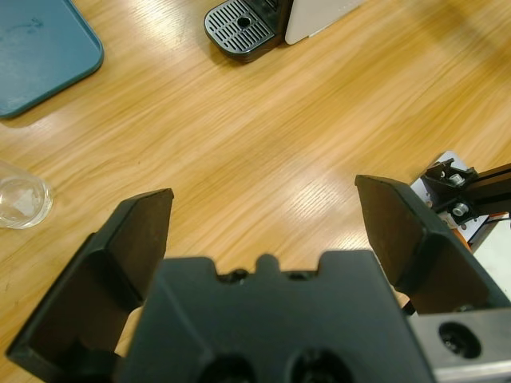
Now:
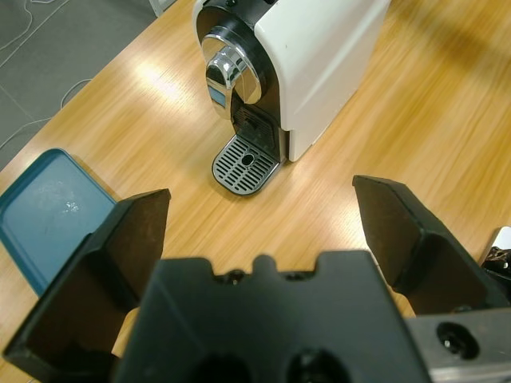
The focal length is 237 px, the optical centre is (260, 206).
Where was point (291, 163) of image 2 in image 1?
[285, 44]
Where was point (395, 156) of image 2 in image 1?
[378, 72]
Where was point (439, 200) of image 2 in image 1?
[404, 118]
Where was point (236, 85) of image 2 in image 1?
out of view
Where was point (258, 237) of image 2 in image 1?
[236, 104]
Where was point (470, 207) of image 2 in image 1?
[426, 130]
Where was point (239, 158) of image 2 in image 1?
[235, 18]
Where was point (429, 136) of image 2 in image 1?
[410, 65]
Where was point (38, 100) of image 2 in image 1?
out of view
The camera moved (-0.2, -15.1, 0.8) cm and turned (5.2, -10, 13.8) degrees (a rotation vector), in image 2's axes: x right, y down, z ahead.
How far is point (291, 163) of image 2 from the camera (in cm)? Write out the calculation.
Match in image 1: (285, 44)
Lens distortion: small
Without the rotation = (285, 44) rotated by (-5.2, 10, -13.8) degrees = (289, 65)
Shift in y = 65 - 163 = -98 px
Pixels from centre = 65 - 206 = -141 px
Depth = (focal length · move down - pixels from centre · move ahead) / shift = (237 · (-15.1) - (-141) · 0.8) / (-98) = (-3578.7 - (-112.8)) / (-98) = -3465.9 / (-98) = 35.4 cm
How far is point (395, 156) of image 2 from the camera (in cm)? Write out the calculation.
Match in image 1: (378, 72)
Lens distortion: small
Without the rotation = (378, 72) rotated by (-5.2, 10, -13.8) degrees = (390, 58)
Shift in y = 58 - 156 = -98 px
Pixels from centre = 58 - 206 = -148 px
Depth = (focal length · move down - pixels from centre · move ahead) / shift = (237 · (-15.1) - (-148) · 0.8) / (-98) = (-3578.7 - (-118.4)) / (-98) = -3460.3 / (-98) = 35.3 cm
